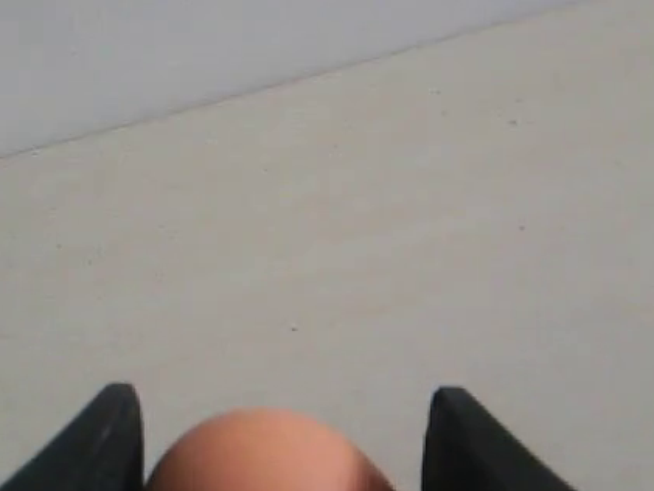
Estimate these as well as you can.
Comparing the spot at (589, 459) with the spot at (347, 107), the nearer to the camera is the spot at (589, 459).
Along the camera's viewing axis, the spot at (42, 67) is 42.0 cm out.
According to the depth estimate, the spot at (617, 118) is 40.2 cm from the camera.
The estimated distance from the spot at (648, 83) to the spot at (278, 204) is 20.5 cm.
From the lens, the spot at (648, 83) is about 41.5 cm away.
